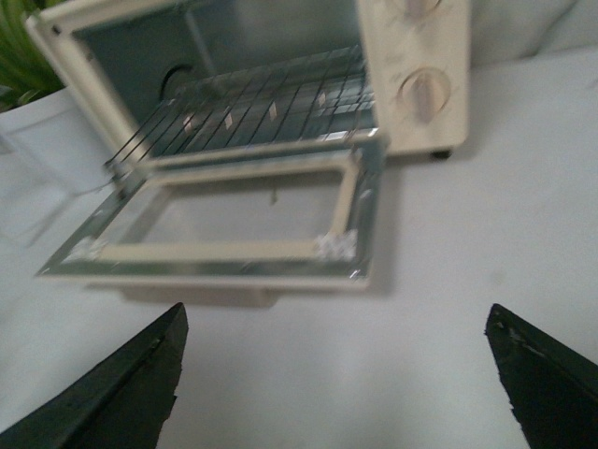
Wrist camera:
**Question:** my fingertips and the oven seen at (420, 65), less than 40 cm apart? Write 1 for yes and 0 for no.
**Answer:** 1

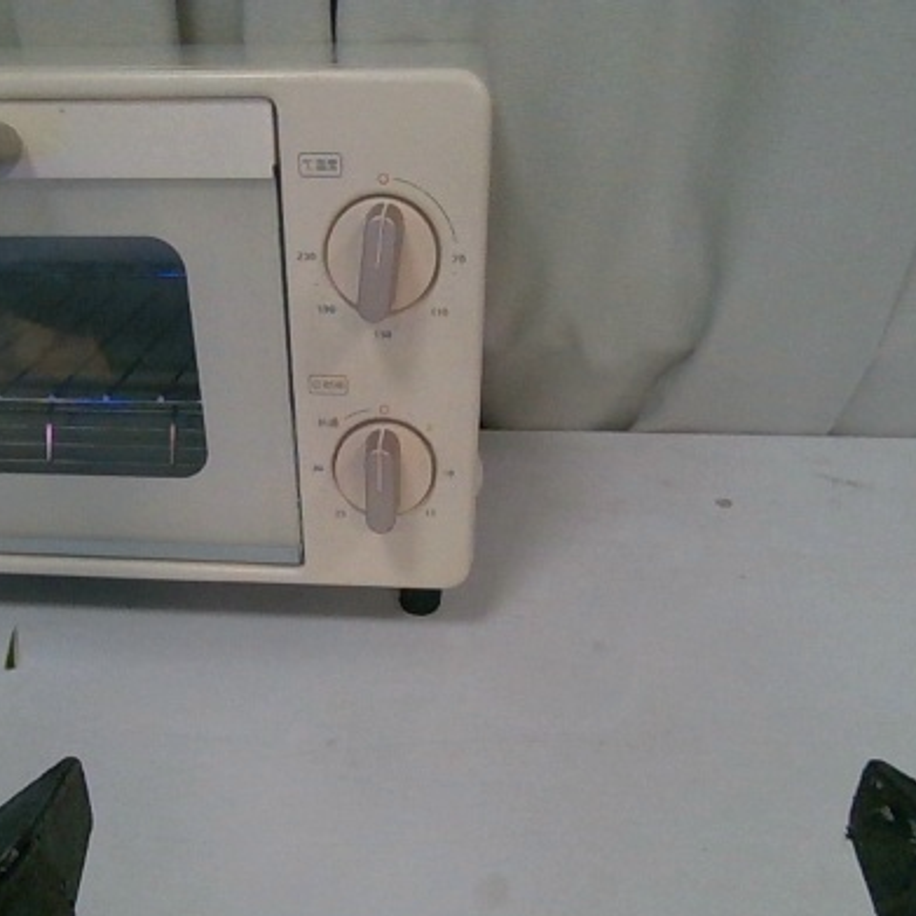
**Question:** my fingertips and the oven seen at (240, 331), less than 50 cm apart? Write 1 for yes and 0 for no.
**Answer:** 1

